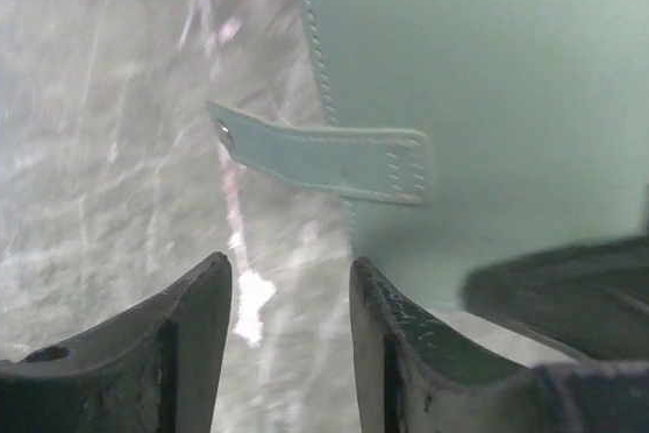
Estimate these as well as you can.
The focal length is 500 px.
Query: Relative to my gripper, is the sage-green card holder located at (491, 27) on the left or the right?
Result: Right.
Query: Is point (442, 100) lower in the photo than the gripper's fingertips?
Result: No.
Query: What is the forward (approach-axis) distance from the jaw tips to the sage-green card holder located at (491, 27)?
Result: 0.007 m.
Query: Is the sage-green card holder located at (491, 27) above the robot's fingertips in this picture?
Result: Yes.
